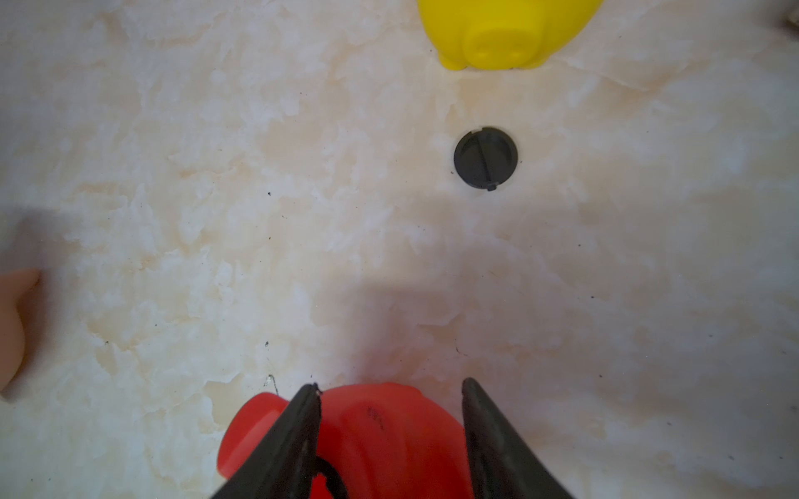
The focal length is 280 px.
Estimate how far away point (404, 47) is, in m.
0.21
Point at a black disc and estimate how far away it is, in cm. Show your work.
Location: (487, 154)
Opposite edges: (466, 134), (504, 181)
Size in the image = sqrt((504 - 466)^2 + (181 - 134)^2) = 60 px
Real size ≈ 3.7 cm
Distance from the camera = focal length * real size / size in the image = 280 * 3.7 / 60 = 17.3 cm
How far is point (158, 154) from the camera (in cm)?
24.2
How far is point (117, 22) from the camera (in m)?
0.29
